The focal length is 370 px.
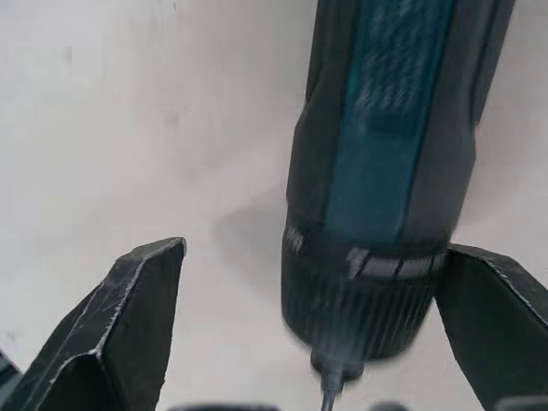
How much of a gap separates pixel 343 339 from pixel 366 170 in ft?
0.13

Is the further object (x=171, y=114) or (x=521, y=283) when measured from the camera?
(x=171, y=114)

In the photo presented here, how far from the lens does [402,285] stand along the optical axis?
7.7cm

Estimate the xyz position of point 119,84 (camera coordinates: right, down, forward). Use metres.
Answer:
(-0.041, -0.032, 0.097)

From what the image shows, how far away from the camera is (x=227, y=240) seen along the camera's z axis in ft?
0.35

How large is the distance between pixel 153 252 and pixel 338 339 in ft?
0.15

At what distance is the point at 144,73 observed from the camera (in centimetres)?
9.4

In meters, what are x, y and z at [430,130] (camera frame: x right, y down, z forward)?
(0.028, -0.014, 0.065)

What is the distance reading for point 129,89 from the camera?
0.10 meters

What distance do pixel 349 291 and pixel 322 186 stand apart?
24 mm

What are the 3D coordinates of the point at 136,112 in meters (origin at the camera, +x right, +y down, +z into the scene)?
(-0.037, -0.025, 0.098)

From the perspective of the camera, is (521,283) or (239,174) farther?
(239,174)

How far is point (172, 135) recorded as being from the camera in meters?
0.10

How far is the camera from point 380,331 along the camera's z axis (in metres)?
0.08

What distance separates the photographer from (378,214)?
70 mm

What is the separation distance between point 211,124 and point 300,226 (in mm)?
38

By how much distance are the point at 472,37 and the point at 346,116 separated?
2.5 cm

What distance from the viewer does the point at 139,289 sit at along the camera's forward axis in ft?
0.23

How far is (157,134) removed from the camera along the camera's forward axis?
0.10m

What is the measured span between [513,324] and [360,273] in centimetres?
3.0
